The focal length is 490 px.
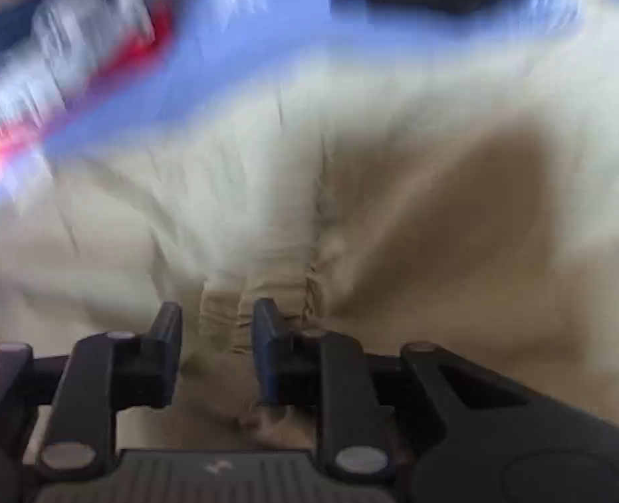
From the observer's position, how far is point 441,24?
0.319 metres

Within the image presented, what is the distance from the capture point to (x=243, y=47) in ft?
1.336

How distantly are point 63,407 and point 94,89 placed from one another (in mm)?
480

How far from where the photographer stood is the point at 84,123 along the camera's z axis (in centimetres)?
43.4

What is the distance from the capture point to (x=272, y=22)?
1.381 ft

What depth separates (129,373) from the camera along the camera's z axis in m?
0.089

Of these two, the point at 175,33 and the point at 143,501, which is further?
the point at 175,33

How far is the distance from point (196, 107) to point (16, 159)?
23.9 centimetres

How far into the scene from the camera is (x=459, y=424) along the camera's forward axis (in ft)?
0.223

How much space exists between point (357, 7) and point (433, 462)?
15.39 inches

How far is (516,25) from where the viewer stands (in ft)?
0.937

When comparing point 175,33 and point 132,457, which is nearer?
point 132,457

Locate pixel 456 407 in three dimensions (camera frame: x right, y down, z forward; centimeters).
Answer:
(2.4, 2.4, 7.3)

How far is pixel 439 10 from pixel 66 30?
347 millimetres

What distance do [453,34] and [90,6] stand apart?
334 millimetres

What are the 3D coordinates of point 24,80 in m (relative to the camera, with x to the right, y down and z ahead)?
(-0.296, -0.179, 0.436)

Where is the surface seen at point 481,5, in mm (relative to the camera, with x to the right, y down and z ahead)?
(128, -166, 304)

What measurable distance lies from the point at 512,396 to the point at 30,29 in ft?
1.661

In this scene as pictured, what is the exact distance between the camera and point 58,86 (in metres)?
0.445

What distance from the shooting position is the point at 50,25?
401mm
